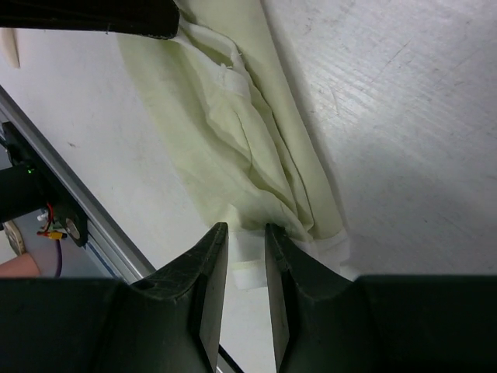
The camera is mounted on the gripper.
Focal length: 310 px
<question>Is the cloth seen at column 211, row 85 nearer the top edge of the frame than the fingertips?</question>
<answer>Yes.</answer>
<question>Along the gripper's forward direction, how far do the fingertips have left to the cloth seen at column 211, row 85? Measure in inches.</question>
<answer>Roughly 1.8 inches.</answer>
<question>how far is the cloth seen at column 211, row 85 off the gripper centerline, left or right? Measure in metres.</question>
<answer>Left by 0.013 metres.</answer>
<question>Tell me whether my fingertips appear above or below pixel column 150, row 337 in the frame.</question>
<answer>Above.</answer>
